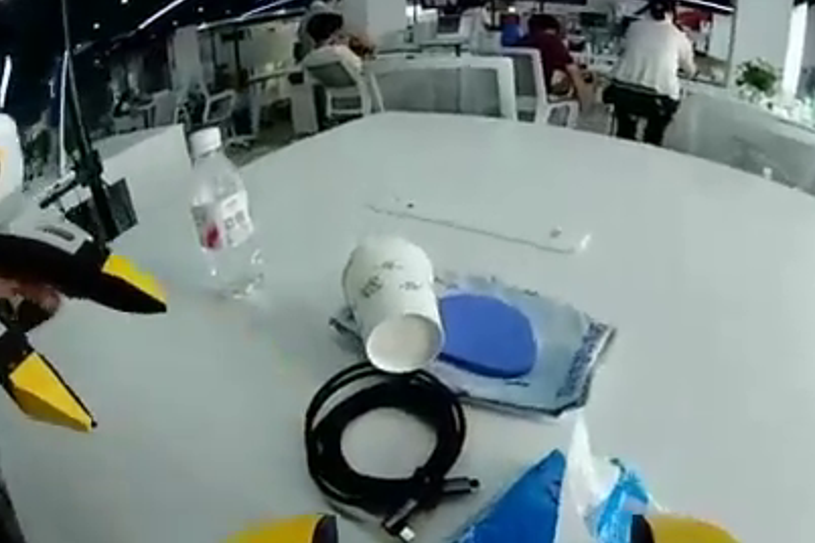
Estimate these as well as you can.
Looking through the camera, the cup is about 0.286 m away.
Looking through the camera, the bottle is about 0.346 m away.
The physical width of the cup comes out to 0.060 m.
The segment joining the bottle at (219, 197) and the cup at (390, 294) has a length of 0.221 m.
